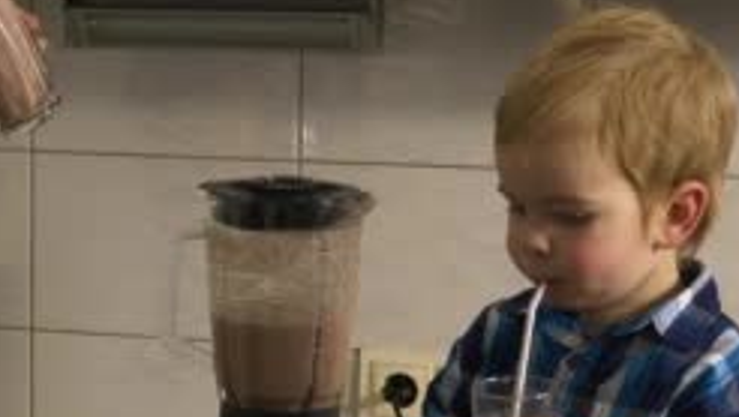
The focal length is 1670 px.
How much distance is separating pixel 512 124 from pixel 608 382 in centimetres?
21

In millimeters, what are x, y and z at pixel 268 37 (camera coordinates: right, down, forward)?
(-101, -172, 1674)

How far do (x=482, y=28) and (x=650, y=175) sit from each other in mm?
587

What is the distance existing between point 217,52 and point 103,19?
12 centimetres

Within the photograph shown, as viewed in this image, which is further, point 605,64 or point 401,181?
point 401,181

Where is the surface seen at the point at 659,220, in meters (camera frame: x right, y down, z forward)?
(0.20, 0.01, 1.16)

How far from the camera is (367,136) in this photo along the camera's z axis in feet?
5.67

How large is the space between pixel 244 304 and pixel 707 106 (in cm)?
48

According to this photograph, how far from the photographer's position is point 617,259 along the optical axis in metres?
1.15

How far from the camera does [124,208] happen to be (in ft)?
5.82

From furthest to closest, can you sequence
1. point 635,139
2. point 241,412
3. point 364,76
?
point 364,76, point 241,412, point 635,139

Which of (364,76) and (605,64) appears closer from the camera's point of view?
(605,64)

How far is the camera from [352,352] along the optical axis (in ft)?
5.74

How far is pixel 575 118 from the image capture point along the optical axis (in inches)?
44.1

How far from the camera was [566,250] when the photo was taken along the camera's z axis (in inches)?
45.1

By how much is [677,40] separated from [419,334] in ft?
2.12

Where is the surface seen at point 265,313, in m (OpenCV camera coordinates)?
(-0.09, 0.09, 1.46)

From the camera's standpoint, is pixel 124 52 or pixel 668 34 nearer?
pixel 668 34

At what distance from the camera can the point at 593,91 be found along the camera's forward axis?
1123 millimetres

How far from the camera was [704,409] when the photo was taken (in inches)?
46.2

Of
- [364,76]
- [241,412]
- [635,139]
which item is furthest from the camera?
[364,76]

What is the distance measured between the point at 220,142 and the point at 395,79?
0.20 m

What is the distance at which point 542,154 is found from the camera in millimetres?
1131
